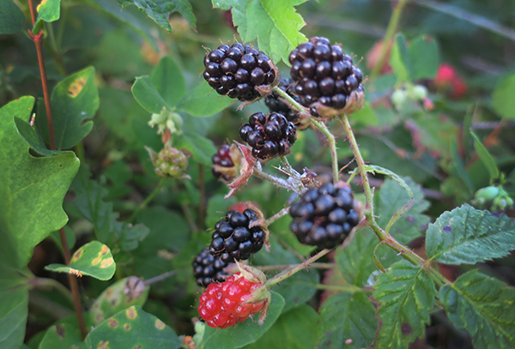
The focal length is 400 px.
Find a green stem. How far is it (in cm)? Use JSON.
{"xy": [295, 268], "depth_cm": 9.5}
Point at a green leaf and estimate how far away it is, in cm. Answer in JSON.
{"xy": [71, 109], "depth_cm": 12.1}
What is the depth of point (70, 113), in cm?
12.1
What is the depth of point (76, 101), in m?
0.122
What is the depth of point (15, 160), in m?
0.101
